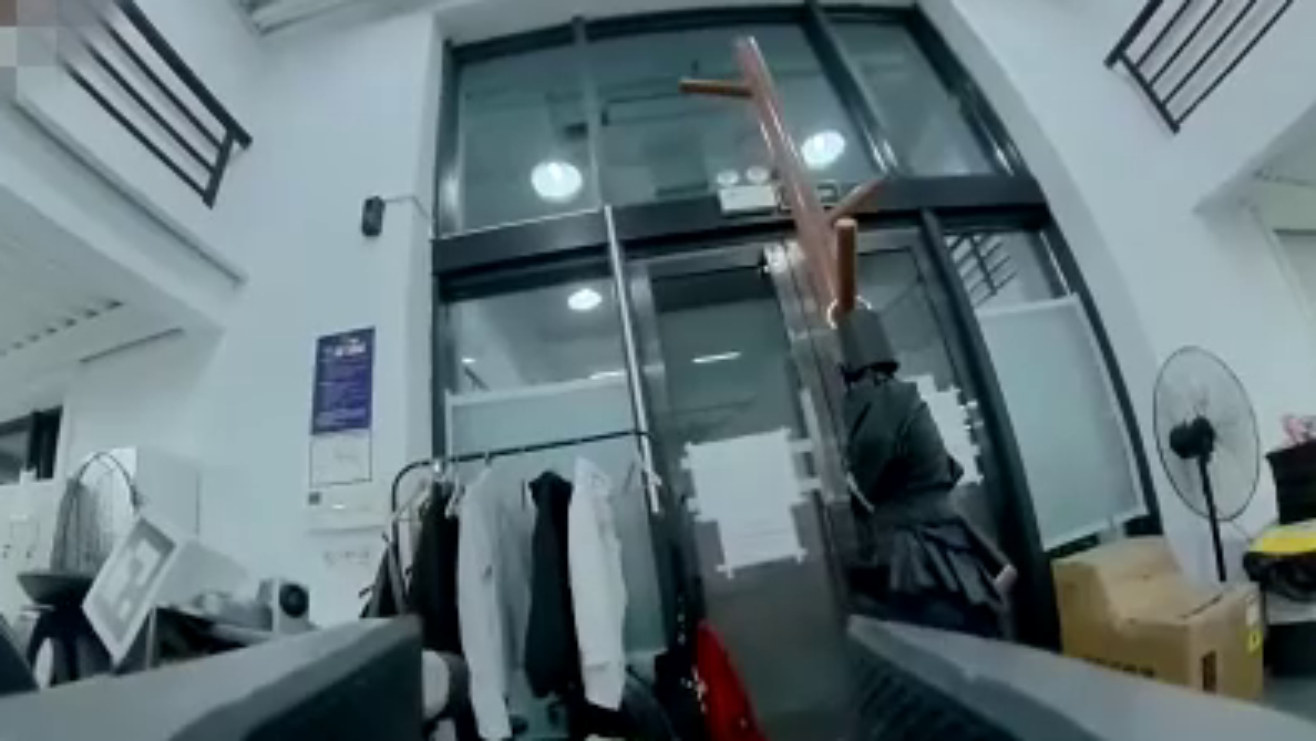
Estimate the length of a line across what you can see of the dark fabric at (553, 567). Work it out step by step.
Actual size ~ 65.3 cm
Edge pixels: (553, 476), (553, 696)
Size in pixels = 696 - 476 = 220 px
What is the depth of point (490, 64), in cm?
297.2
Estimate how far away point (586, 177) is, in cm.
260.3
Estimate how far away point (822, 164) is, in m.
2.607
